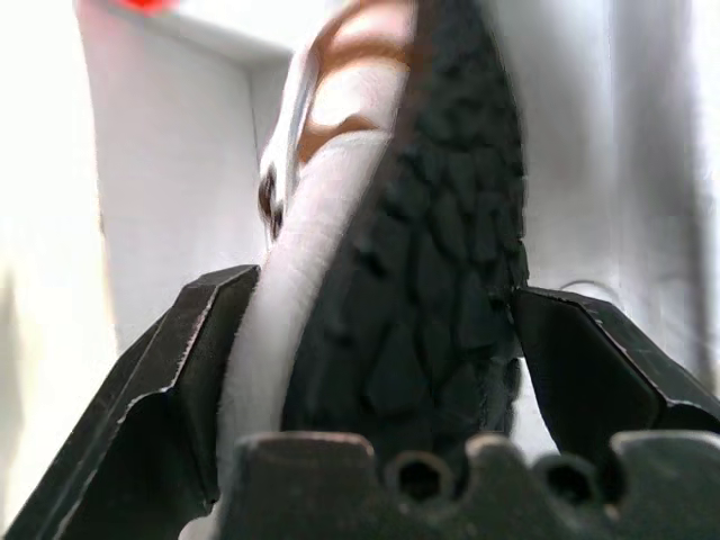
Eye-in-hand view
estimated depth of the spot at [324, 83] - 10.2 centimetres
the spot at [513, 233] depth from viewpoint - 10.1 centimetres
the spot at [494, 370] depth from viewpoint - 8.7 centimetres
